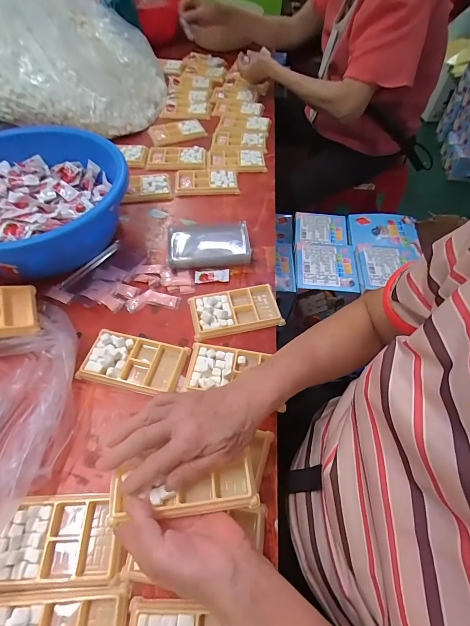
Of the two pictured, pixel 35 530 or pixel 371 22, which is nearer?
pixel 35 530

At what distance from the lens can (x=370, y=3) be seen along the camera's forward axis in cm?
69.1

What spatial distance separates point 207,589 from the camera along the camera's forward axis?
232 millimetres

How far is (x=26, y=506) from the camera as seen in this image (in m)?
0.340

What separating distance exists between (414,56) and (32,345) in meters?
1.039

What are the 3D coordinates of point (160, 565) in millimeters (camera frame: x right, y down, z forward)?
(-56, 193, 241)

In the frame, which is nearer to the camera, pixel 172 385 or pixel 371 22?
pixel 172 385

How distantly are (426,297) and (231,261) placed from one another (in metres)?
0.332

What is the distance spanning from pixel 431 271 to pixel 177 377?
326 millimetres

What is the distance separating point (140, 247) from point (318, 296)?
37.6 centimetres

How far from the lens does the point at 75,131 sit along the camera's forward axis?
22.36 inches

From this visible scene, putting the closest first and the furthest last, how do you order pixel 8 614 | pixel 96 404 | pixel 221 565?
pixel 221 565 → pixel 8 614 → pixel 96 404

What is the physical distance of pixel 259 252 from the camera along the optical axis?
58.2 cm

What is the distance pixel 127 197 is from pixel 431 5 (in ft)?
2.523

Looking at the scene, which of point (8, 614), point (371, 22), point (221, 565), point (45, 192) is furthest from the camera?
point (371, 22)

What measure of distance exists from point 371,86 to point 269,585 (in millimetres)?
944

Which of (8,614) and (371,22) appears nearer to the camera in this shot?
(8,614)

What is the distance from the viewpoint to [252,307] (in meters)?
0.501

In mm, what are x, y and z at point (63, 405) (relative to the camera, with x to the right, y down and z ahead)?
(-208, 112, 385)

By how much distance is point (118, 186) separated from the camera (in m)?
0.494

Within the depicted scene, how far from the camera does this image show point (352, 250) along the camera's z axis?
72.6 centimetres

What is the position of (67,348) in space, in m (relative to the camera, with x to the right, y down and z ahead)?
(-0.219, 0.046, 0.416)

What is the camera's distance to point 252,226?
60.9cm
